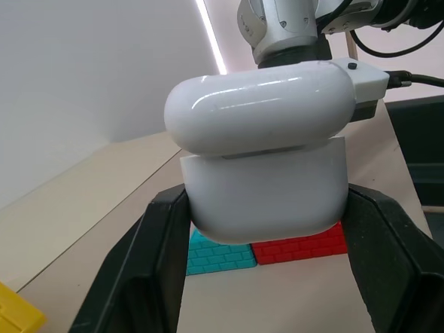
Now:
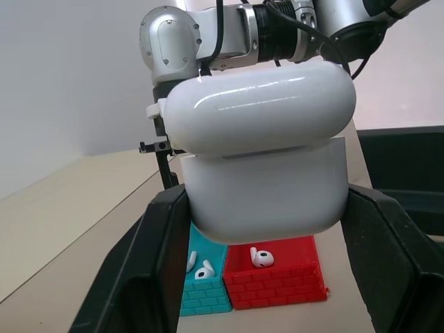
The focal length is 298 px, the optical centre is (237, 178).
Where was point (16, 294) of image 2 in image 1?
[55, 262]
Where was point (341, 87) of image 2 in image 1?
on the gripper
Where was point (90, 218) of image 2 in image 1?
[119, 195]
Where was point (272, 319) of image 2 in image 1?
[297, 272]
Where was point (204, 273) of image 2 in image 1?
hidden
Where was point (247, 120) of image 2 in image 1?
moved
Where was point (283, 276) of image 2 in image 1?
hidden
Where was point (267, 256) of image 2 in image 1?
hidden
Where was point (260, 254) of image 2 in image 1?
hidden
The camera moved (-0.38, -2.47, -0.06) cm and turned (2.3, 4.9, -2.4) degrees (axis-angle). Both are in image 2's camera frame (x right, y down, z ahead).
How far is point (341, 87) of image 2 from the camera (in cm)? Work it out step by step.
Same point in image 1: it moves with the camera, so can't triangulate
Depth ≈ 7.3 cm
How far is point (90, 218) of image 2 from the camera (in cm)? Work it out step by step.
Same point in image 1: (119, 195)
Lens distortion: small
With the camera's turn undone = (119, 195) rotated by (-2.3, -4.9, 2.4) degrees = (87, 202)
Parallax in y = 202 - 218 = -16 px
Pixels from centre = 202 - 178 = 24 px
Depth = (focal length × move down - pixels from centre × move ahead) / parallax = (298 × (-2.47) - 24 × (-0.06)) / (-16) = (-736.06 - (-1.44)) / (-16) = -734.62 / (-16) = 45.9 cm
